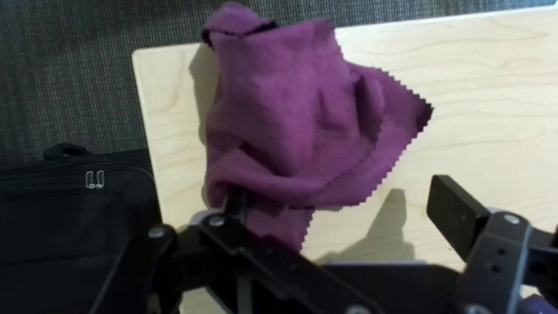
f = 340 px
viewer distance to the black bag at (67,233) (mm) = 649
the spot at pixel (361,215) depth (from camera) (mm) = 179
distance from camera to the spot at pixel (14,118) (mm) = 833
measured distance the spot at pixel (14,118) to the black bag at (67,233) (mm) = 392
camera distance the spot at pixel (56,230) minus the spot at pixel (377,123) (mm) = 501
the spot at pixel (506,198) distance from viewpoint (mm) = 192
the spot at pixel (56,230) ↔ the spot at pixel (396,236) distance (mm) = 681
